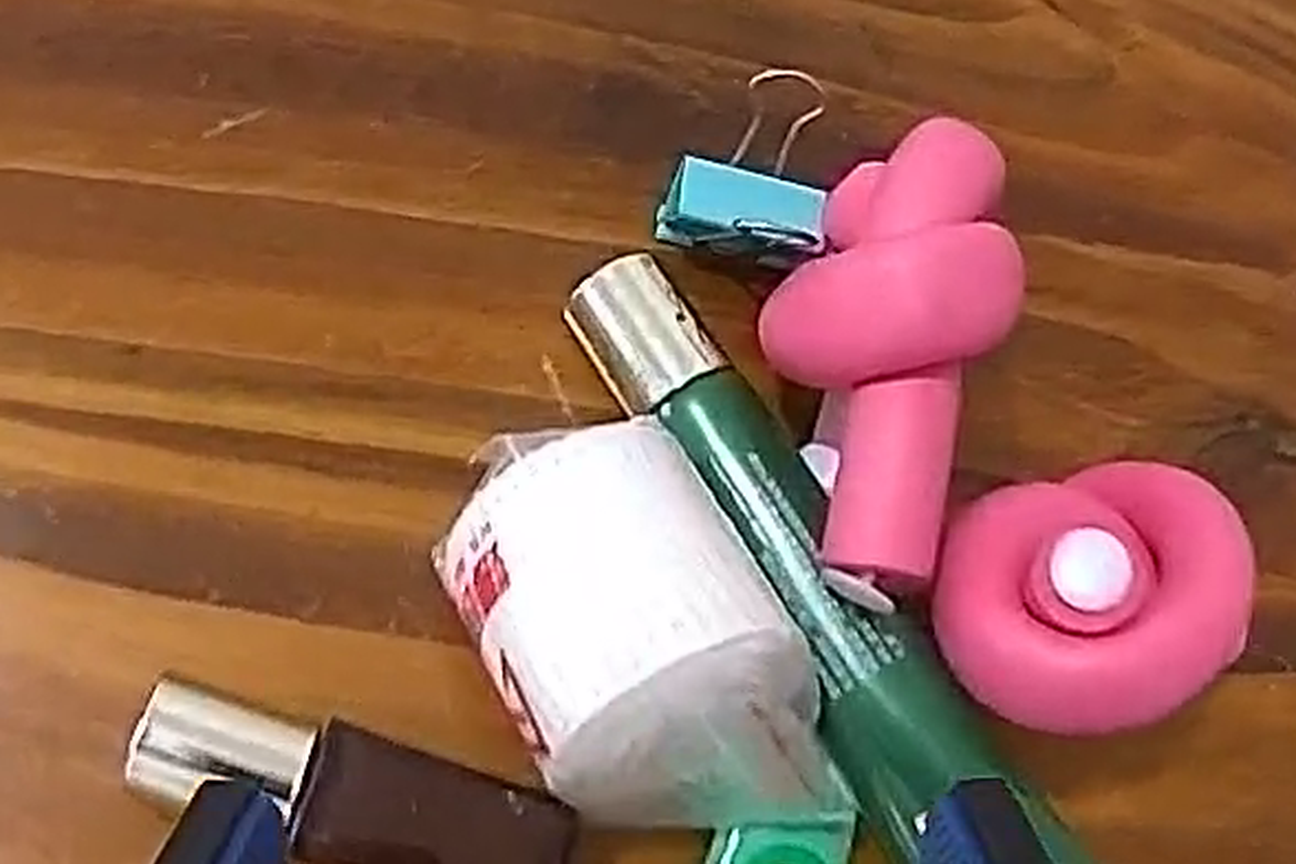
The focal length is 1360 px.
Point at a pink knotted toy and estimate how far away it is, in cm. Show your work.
Pixel: (918, 285)
Edges: (765, 301), (960, 366)
Apparent size = sqrt((960 - 765)^2 + (366 - 301)^2) = 206 px
Real size: about 2.8 cm
Depth = focal length * real size / apparent size = 1360 * 2.8 / 206 = 18.5 cm
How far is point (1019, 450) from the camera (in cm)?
23.1
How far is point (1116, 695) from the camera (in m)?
0.169
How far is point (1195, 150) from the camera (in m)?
0.269
